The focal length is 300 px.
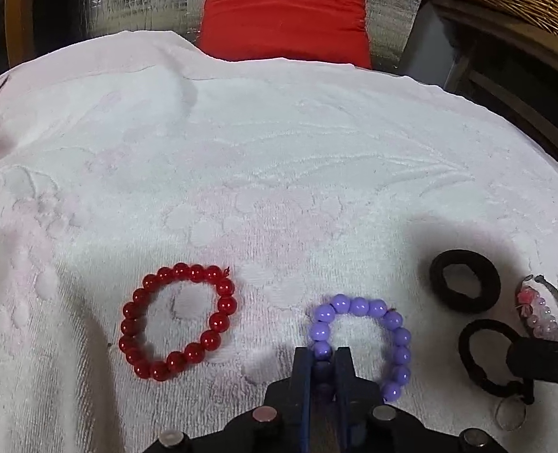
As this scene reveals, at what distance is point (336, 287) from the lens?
14.5 centimetres

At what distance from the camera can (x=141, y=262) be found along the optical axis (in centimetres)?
15.3

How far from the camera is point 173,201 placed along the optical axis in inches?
7.19

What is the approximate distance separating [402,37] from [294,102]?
0.745 meters

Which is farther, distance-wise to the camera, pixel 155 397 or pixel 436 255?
pixel 436 255

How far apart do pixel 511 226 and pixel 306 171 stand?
174 millimetres

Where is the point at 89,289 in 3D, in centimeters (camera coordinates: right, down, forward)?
(-10.8, 3.0, 14.1)

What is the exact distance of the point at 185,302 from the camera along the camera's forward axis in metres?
0.139

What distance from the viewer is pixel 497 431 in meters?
0.090

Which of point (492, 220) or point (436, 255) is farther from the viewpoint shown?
point (492, 220)

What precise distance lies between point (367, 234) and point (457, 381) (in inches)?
3.78

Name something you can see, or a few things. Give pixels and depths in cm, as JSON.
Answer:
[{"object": "pale towel", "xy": [270, 180], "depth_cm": 19.8}]

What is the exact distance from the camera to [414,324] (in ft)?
0.431

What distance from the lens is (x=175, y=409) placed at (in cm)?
10.4

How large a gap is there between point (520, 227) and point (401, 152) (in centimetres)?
12.6

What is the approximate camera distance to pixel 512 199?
22.7cm

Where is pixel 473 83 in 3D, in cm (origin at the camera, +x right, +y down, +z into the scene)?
(65.1, -54.9, 81.5)
